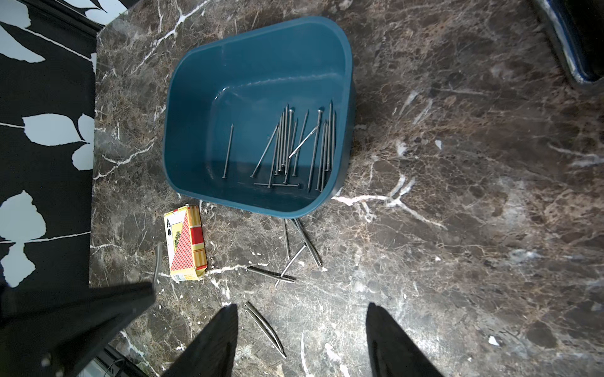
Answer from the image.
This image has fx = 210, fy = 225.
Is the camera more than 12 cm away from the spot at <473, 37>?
yes
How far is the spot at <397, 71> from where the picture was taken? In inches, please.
8.2 in
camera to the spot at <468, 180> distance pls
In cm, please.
18.1 cm
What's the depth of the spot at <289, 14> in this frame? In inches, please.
10.6 in
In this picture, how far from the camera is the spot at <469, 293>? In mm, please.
179 mm
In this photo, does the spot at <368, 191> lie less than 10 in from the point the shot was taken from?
yes
